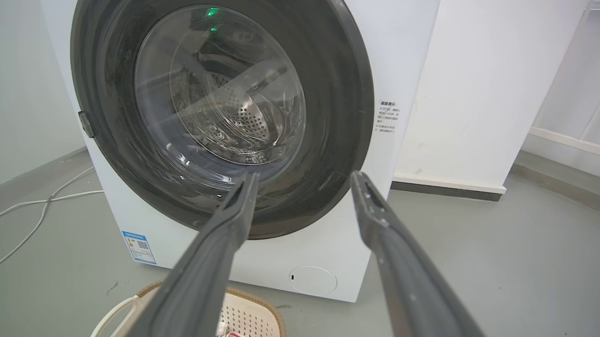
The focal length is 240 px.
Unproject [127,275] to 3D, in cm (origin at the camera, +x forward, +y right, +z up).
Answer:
(65.2, -48.6, -30.1)

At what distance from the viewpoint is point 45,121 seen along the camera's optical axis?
0.952 m

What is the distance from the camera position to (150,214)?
545 mm

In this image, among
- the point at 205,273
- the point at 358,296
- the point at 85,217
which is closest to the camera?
the point at 205,273

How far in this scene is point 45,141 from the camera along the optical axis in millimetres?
972

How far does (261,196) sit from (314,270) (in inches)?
9.14

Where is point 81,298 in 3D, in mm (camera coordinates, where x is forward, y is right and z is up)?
(583, -564, -336)

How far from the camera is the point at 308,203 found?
0.414 metres

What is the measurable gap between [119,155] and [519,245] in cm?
119.9

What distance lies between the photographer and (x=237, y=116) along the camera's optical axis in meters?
0.447

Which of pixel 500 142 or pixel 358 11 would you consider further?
pixel 500 142

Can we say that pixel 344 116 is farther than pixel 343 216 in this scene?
No

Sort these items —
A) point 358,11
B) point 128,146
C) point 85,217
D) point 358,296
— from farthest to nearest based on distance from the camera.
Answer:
point 85,217
point 358,296
point 128,146
point 358,11

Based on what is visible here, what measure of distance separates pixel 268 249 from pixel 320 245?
0.121 meters

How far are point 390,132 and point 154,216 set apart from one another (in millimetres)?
543

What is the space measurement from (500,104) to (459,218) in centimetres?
45.8

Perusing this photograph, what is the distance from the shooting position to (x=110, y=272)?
656 mm

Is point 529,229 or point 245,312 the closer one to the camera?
point 245,312

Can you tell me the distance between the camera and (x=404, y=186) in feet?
3.540

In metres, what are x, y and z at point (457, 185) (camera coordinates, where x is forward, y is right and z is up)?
(1.036, 0.698, -0.075)

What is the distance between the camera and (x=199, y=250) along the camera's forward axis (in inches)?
3.13

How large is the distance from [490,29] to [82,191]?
1.687 metres

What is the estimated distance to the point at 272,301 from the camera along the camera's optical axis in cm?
60.1
